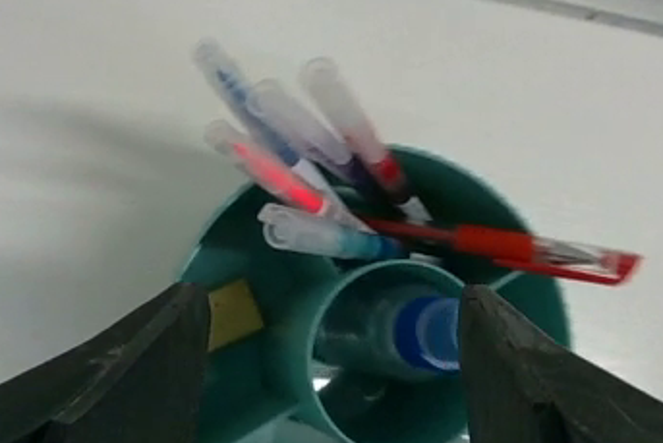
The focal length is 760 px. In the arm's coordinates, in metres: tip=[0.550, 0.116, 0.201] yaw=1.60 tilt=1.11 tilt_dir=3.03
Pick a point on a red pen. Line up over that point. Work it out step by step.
Red pen: pixel (522, 252)
Going straight down, the gripper lands at: (236, 336)
Gap right in the picture ≈ 0.095 m
Gap up in the picture ≈ 0.028 m
Picture right, in the arm's axes = (cos(yaw), sin(yaw)) = (cos(1.60), sin(1.60)) = (-0.029, 1.000)
Picture up, in the arm's axes = (-sin(yaw), cos(yaw)) = (-1.000, -0.029)
Move = gap right × picture right + gap up × picture up = 0.095 × (-0.029, 1.000) + 0.028 × (-1.000, -0.029) = (-0.031, 0.094) m
Goal = tip + move = (0.550, 0.116) + (-0.031, 0.094) = (0.519, 0.210) m
Distance to move = √((-0.031)² + 0.094²) = 0.099 m
Lined up already (within 0.02 m)? 0.099 ≥ 0.02, so no
